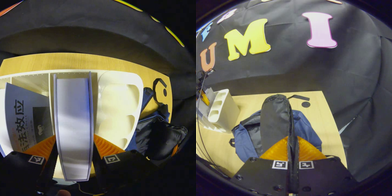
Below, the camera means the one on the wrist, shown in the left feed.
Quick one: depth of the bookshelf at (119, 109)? 6.0 inches
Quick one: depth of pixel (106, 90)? 5.6 inches
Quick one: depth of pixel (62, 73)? 4.7 inches
